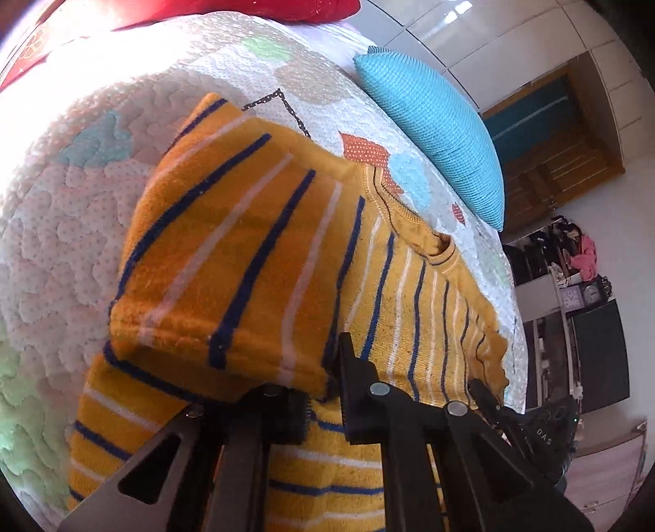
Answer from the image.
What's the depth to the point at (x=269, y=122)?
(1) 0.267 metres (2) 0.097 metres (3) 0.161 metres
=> 3
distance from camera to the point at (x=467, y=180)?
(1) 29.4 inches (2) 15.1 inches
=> 2
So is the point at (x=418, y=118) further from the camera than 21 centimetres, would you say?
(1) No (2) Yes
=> 2
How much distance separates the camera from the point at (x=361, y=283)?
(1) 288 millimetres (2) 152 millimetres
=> 2
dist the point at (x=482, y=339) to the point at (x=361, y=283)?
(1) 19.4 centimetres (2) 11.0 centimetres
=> 1
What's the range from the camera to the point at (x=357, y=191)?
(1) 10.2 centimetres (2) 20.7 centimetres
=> 2
